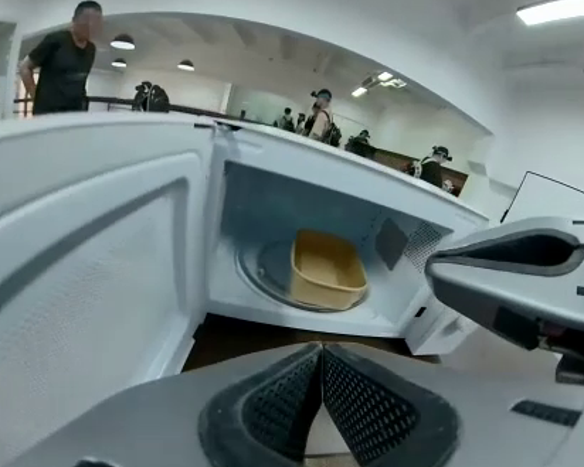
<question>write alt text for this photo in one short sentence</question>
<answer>a robot gripper in front of an open microwave with a yellow container inside, and people in the room behind.</answer>
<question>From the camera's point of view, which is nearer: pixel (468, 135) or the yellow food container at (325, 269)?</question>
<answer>The yellow food container at (325, 269).</answer>
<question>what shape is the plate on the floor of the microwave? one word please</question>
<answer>round</answer>
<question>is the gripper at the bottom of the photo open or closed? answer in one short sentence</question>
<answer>the gripper at the bottom looks closed, with its fingertips touching.</answer>
